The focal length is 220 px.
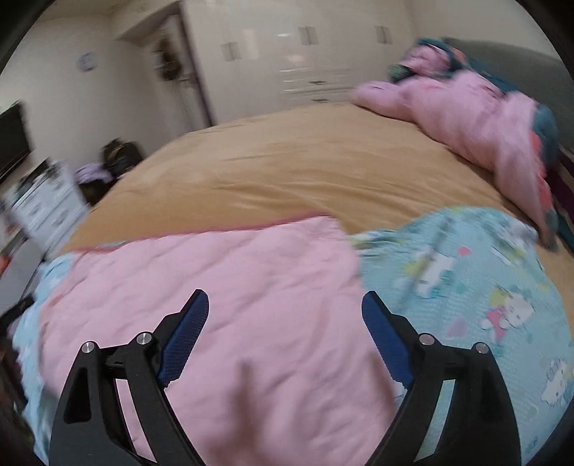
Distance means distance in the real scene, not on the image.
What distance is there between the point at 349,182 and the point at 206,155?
0.63 m

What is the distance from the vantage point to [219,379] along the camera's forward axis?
0.13 metres

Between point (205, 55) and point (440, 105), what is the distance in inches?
90.56

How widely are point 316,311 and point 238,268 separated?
0.291ft

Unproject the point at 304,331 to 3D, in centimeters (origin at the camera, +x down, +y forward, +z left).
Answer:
(7.0, 15.2, -1.4)

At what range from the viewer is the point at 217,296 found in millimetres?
186

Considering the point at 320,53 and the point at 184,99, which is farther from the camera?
the point at 184,99

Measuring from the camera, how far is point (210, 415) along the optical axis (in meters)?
0.11

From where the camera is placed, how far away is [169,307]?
0.18 meters

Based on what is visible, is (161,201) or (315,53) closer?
(161,201)

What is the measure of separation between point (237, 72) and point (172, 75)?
97.9 centimetres

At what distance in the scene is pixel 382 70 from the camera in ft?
5.44

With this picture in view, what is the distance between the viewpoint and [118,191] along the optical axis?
2.573 ft

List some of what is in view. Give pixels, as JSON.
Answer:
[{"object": "bunched pink duvet", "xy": [466, 118]}]

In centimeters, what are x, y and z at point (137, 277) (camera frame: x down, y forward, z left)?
(4.8, 20.8, 17.0)

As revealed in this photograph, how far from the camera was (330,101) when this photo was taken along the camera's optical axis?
1984 millimetres

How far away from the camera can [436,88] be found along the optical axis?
0.51 metres

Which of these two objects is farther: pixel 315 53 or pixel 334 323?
pixel 315 53
